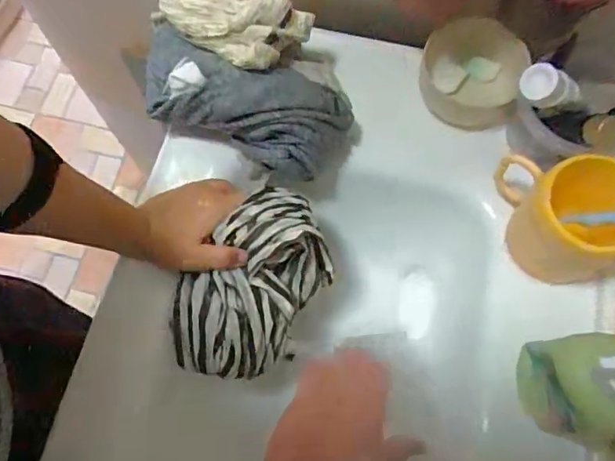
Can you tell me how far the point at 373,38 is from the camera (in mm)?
601

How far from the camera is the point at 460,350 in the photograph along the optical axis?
0.57m

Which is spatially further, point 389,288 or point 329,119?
point 389,288

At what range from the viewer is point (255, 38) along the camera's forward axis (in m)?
0.47

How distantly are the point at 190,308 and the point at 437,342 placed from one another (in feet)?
0.93

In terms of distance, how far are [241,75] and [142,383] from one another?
0.33 metres

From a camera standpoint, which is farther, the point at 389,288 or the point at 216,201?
the point at 389,288

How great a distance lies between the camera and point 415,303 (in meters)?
0.59

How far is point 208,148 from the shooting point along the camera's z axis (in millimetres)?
562

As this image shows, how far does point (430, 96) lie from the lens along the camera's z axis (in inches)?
20.78

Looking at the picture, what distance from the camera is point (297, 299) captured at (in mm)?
483

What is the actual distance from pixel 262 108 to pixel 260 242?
0.405 feet

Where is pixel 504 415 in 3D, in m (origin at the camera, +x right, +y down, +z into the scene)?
(0.203, 0.190, 0.535)

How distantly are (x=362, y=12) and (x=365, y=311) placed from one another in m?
0.33

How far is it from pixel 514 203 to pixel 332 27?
0.28 metres

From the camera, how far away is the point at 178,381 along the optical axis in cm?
55.1

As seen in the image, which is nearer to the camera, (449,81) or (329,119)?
(329,119)

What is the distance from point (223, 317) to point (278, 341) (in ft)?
0.19

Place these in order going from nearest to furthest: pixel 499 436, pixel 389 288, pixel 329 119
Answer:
pixel 329 119 → pixel 499 436 → pixel 389 288

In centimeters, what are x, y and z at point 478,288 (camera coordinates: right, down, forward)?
(18.3, 6.2, 55.5)

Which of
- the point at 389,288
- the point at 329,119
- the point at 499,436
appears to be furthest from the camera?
the point at 389,288

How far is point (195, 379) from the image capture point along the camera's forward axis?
1.817 ft

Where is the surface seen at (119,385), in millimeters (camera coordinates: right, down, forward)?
(-193, 159, 530)
